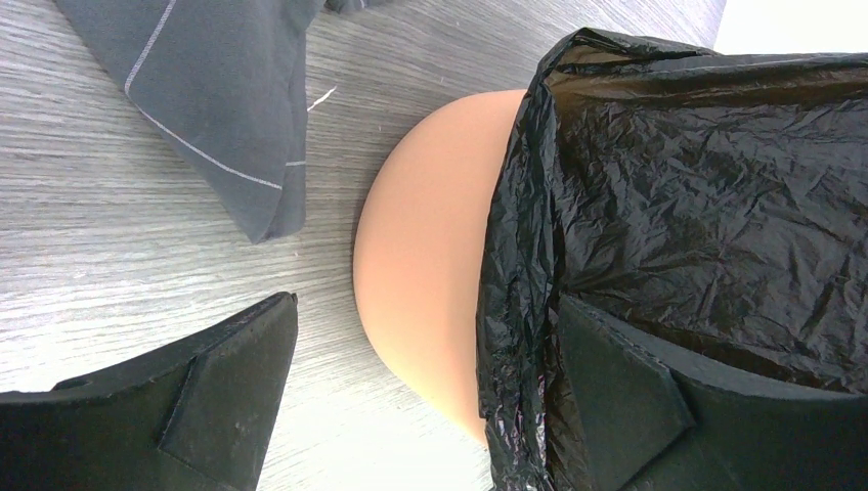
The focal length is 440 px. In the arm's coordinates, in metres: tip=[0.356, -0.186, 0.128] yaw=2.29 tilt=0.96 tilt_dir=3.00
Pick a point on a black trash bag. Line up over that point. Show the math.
Black trash bag: at (679, 215)
Where the gripper would land: (270, 240)
Offset right in the image ≈ 0.040 m
Offset up in the image ≈ 0.033 m
Image right, in the arm's axes = (cos(yaw), sin(yaw)) = (cos(2.29), sin(2.29)) = (-0.659, 0.752)
Image up, in the arm's axes = (-sin(yaw), cos(yaw)) = (-0.752, -0.659)
Move = offset right · image right + offset up · image up = 0.040 · (-0.659, 0.752) + 0.033 · (-0.752, -0.659) = (-0.051, 0.008) m
New position = tip + move = (0.356, -0.186) + (-0.051, 0.008) = (0.305, -0.178) m
Length of the move = √((-0.051)² + 0.008²) = 0.052 m
Already lined up (within 0.02 m)? 0.052 ≥ 0.02, so no
